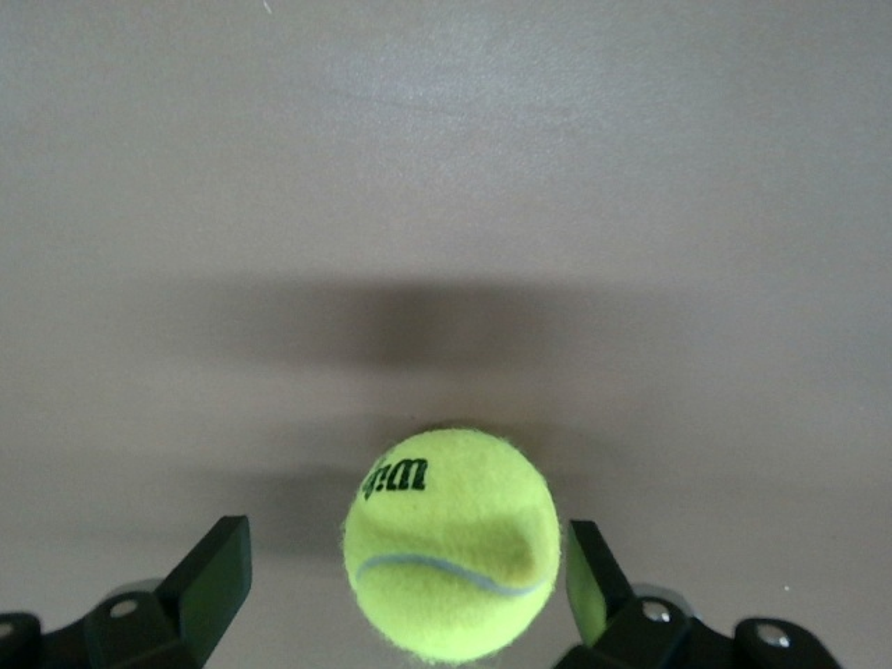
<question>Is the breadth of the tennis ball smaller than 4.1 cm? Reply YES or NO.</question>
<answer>NO</answer>
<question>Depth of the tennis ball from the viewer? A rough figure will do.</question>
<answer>around 14 cm</answer>
